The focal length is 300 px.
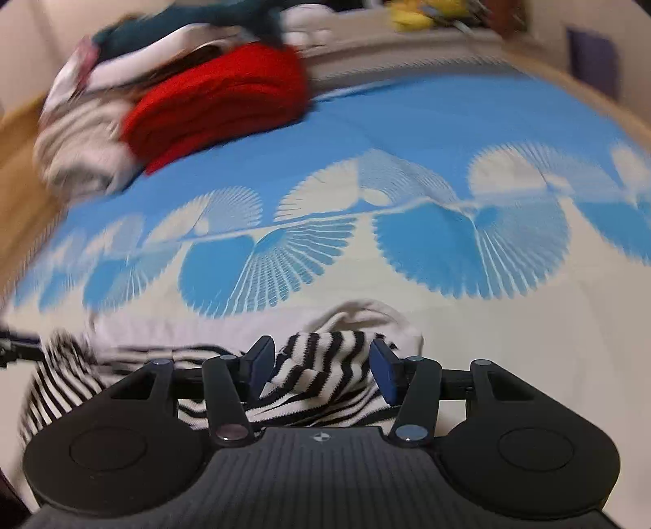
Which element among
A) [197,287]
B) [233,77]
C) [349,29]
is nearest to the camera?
[197,287]

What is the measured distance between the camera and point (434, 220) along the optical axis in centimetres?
36.2

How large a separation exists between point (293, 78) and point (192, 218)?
506mm

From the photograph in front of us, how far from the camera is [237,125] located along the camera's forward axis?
76.4cm

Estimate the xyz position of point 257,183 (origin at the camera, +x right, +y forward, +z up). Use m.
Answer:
(-0.127, 0.558, 0.173)

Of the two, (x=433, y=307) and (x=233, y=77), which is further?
(x=233, y=77)

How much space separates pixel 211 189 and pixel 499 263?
566 millimetres

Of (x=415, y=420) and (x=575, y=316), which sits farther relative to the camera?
(x=575, y=316)

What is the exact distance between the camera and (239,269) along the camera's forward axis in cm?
39.7

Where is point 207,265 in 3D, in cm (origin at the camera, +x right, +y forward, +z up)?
(-17.2, 42.5, 1.3)

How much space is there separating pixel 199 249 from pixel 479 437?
1.551 ft

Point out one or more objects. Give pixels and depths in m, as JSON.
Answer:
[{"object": "folded red garment", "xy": [219, 106], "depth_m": 0.701}, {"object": "bedspread", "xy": [407, 121], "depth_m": 0.591}]

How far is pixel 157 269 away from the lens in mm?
457

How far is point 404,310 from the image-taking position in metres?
0.288

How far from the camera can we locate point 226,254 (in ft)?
1.409

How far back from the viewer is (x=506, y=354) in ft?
0.746

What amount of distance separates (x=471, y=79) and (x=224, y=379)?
1.037 meters

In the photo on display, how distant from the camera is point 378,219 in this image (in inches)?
15.43
